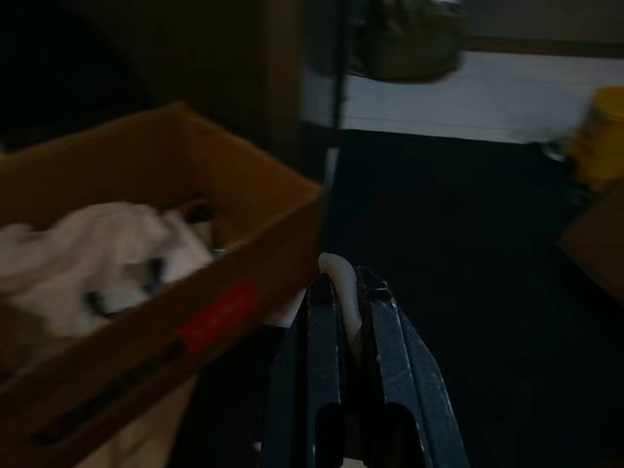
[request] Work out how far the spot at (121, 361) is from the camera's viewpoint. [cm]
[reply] 37.2 centimeters
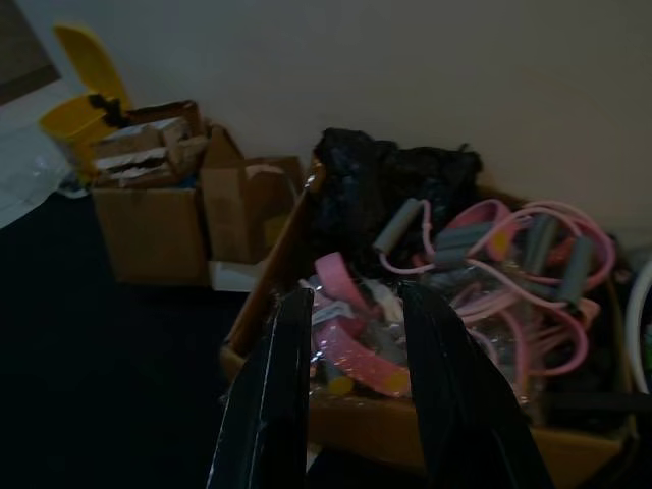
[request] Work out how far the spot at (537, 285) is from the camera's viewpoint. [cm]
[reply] 58.2 centimeters
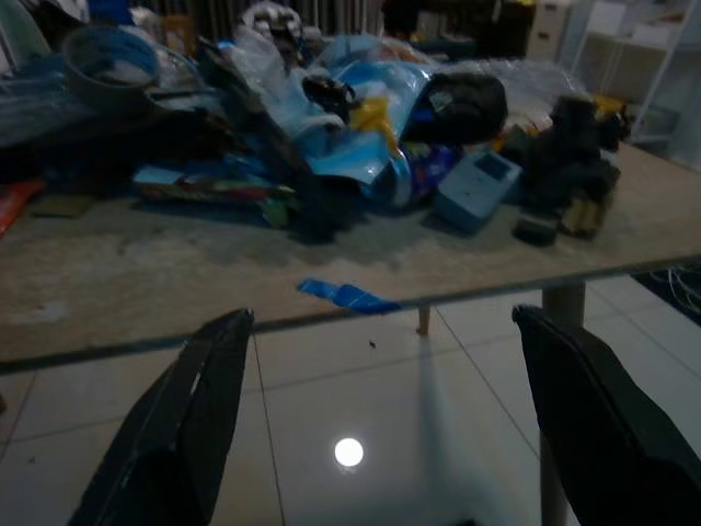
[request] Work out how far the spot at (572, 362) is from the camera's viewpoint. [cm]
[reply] 8.3 centimeters
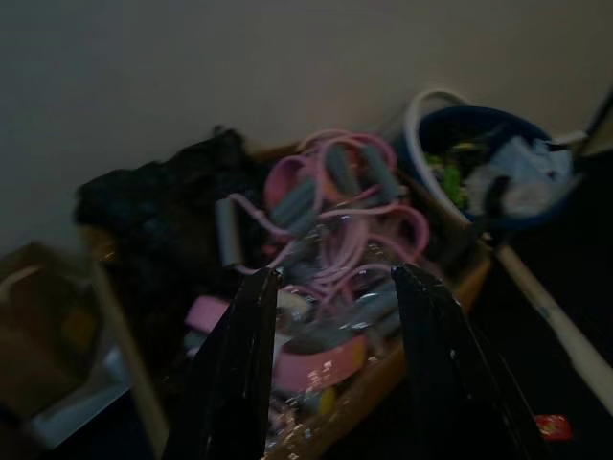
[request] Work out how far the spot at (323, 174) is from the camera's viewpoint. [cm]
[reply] 58.3 centimeters
